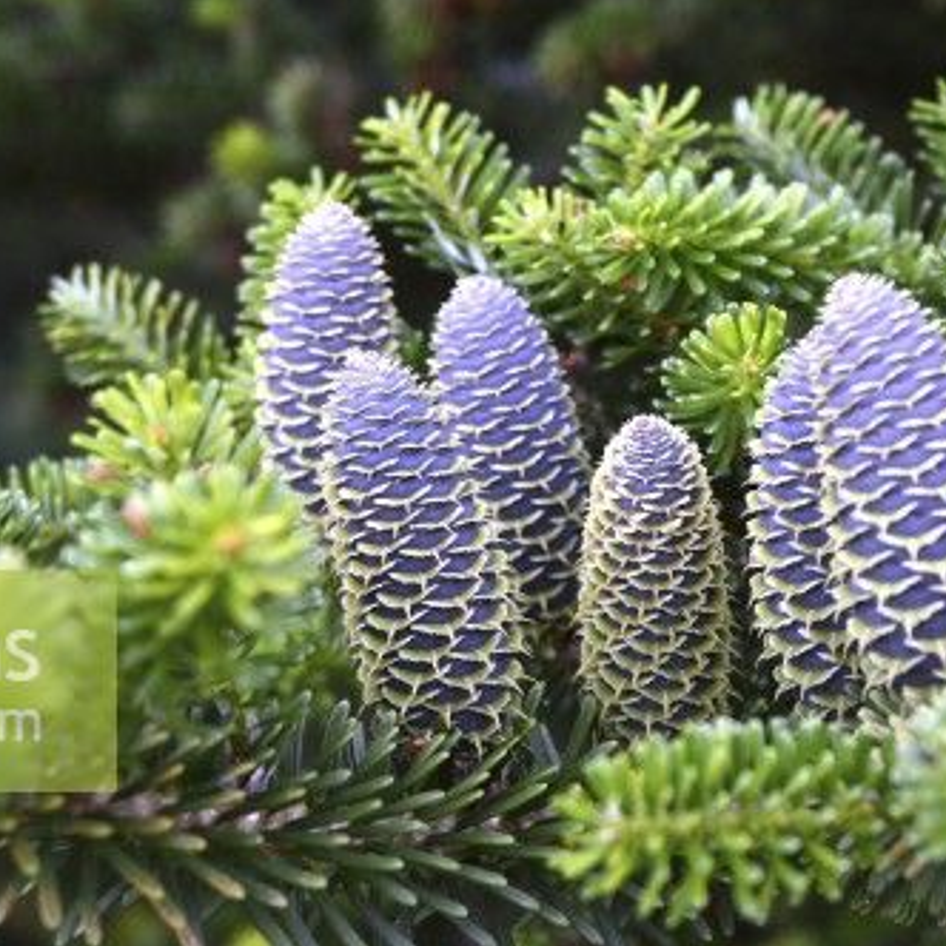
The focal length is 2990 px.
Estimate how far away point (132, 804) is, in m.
0.464
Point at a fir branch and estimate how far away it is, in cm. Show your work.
Location: (728, 819)
Opposite edges: (559, 841), (881, 796)
Apparent span = √((881 - 559)² + (841 - 796)²) = 325 px
Real span ≈ 4.8 cm
Distance from the camera = focal length × real span / apparent span = 2990 × 4.8 / 325 = 44.2 cm
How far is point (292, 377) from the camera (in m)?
0.494
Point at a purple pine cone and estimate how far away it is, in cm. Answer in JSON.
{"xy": [910, 494], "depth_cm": 46.3}
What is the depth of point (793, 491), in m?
0.472
